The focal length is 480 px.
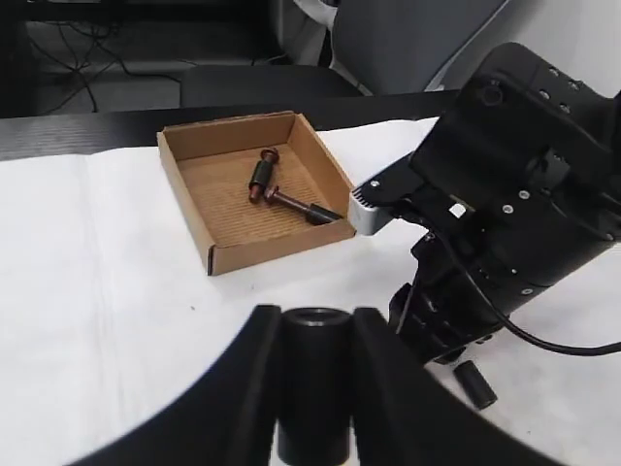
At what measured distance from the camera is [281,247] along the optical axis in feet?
1.39

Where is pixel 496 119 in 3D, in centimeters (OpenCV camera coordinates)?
(8.7, -4.3, 22.6)

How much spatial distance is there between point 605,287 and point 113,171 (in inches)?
19.93

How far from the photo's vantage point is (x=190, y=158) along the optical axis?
50.2 centimetres

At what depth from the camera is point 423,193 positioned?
0.936 ft

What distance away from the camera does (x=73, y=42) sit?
6.149ft

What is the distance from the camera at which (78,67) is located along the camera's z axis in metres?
1.77

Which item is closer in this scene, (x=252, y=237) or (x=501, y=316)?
(x=501, y=316)

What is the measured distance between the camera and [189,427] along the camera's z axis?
6.7cm

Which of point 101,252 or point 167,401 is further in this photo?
point 101,252

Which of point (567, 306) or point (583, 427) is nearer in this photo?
point (583, 427)

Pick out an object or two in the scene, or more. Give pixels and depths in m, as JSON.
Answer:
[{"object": "cardboard box", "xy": [281, 243], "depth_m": 0.419}, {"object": "black sleeve", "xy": [312, 388], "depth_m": 0.102}]

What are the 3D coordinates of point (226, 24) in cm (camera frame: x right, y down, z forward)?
(-38.6, -85.4, 219.4)

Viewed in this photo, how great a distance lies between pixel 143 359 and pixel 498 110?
28.9 centimetres

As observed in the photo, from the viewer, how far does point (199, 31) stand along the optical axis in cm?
210.9

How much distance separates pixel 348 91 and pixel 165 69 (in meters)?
0.94

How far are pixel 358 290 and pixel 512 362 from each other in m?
0.14

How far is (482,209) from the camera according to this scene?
25.7 centimetres
